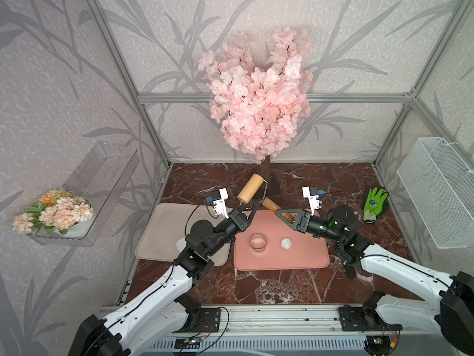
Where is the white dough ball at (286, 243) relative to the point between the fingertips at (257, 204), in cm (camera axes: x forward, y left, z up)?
20.9, -11.0, -18.2
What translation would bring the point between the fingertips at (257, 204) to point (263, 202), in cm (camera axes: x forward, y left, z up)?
0.1, -1.7, 0.6
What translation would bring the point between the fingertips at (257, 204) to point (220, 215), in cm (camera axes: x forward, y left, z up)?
-3.7, 10.8, -2.8
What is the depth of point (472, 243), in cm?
67.8
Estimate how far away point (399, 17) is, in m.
0.762
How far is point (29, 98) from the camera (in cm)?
53.7
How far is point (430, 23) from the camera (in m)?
0.775
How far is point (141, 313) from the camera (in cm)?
45.2
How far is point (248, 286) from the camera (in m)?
0.826
